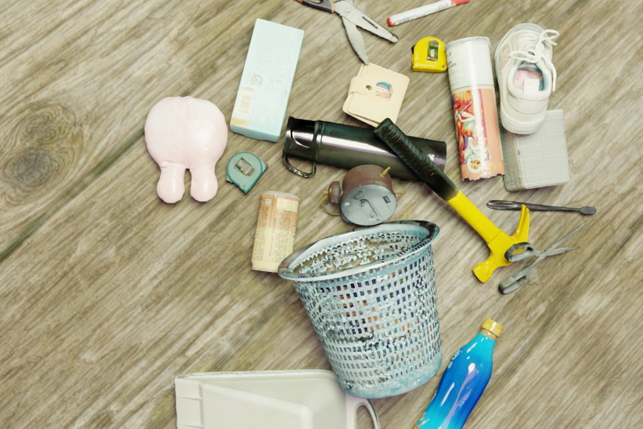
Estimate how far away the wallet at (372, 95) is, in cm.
92.4
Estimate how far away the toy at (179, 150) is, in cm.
88.2
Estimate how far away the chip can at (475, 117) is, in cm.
93.5
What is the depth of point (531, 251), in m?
0.923
